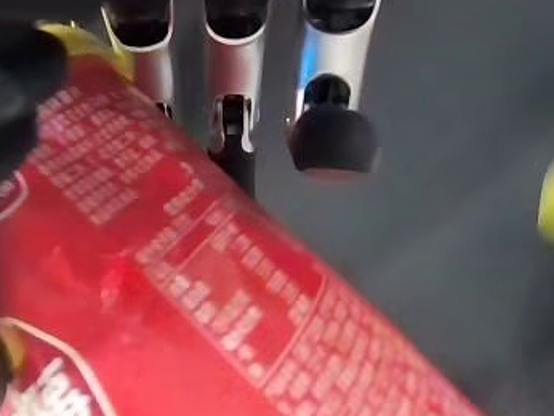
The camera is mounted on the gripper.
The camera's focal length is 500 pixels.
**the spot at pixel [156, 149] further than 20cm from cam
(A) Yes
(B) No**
B

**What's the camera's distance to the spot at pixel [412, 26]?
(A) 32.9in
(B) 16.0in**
B

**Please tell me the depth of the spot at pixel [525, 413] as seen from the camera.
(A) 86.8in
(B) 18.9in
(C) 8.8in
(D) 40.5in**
B

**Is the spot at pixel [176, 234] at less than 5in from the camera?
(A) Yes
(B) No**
A

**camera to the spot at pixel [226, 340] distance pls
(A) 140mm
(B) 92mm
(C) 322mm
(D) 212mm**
B

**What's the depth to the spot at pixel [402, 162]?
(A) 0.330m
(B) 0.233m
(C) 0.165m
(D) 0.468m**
D

